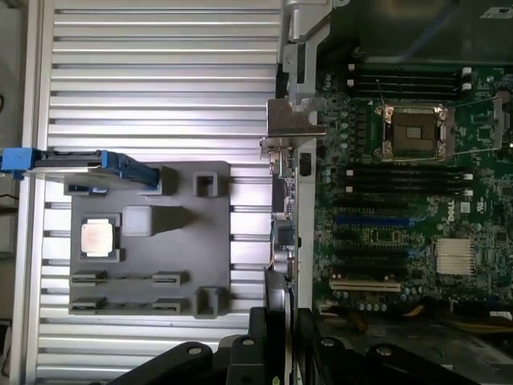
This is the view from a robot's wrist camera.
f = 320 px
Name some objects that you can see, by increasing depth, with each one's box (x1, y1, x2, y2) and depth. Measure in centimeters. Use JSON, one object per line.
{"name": "silver heatsink", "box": [435, 238, 475, 275], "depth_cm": 39.0}
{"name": "black RAM slot", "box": [342, 170, 472, 181], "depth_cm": 40.4}
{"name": "green computer motherboard", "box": [313, 64, 513, 312], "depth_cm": 40.4}
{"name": "black RAM slot", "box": [345, 174, 473, 185], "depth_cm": 40.4}
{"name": "black RAM slot", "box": [346, 185, 467, 197], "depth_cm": 40.5}
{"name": "metal CPU socket", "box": [376, 104, 454, 160], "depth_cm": 40.7}
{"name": "black RAM slot", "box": [351, 87, 460, 101], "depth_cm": 40.9}

